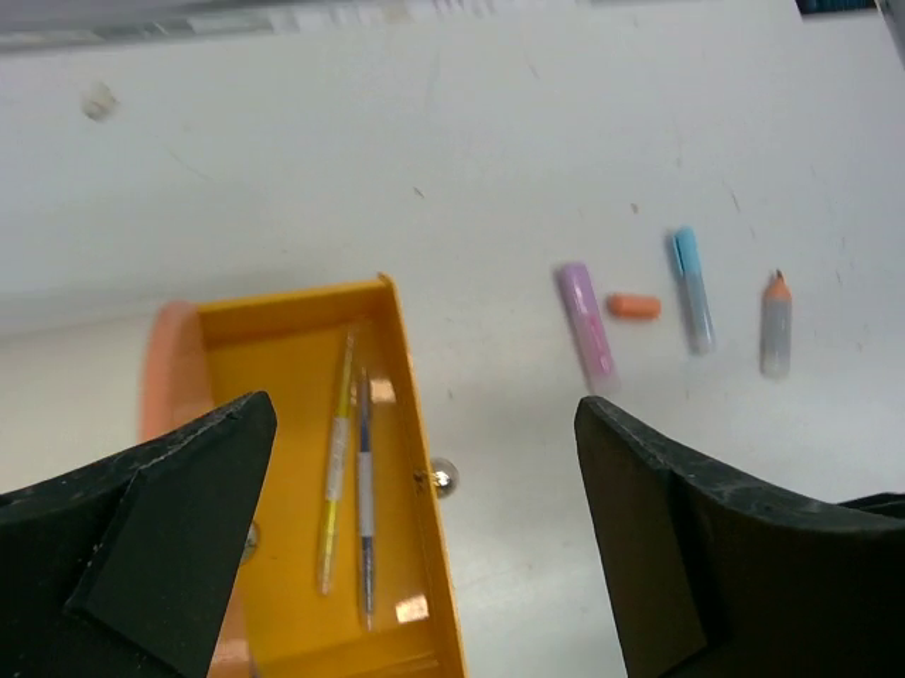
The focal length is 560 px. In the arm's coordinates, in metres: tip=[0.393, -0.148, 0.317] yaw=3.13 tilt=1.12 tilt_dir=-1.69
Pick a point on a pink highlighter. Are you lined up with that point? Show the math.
Pink highlighter: at (573, 278)
Where the gripper would land if lowered vertically: (363, 441)
Error right in the picture ≈ 0.180 m
Error up in the picture ≈ 0.145 m
Picture right, in the arm's axes = (cos(yaw), sin(yaw)) = (cos(3.13), sin(3.13)) = (-1.000, 0.012)
Picture up, in the arm's axes = (-sin(yaw), cos(yaw)) = (-0.012, -1.000)
Move = error right * picture right + error up * picture up = 0.180 * (-1.000, 0.012) + 0.145 * (-0.012, -1.000) = (-0.182, -0.143) m
Target = tip + move = (0.393, -0.148) + (-0.182, -0.143) = (0.211, -0.291) m
Length of the move = sqrt((-0.182)^2 + (-0.143)^2) = 0.231 m
Lined up (within 0.02 m)? 0.231 >= 0.02, so no
